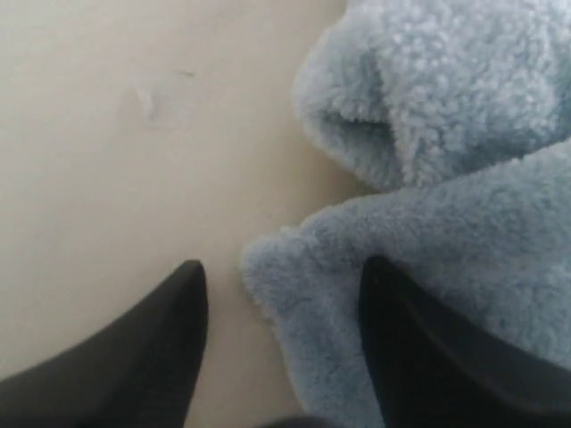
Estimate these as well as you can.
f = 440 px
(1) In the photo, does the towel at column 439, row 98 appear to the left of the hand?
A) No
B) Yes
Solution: A
